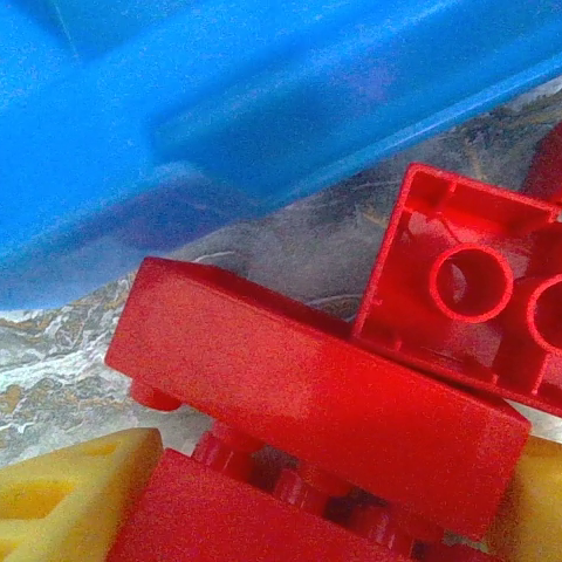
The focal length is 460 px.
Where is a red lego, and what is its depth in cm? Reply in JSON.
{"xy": [221, 344], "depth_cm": 7.1}
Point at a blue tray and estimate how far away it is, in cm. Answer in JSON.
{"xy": [101, 135], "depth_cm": 4.8}
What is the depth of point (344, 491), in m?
0.072
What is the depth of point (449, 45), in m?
0.054
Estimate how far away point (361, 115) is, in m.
0.062
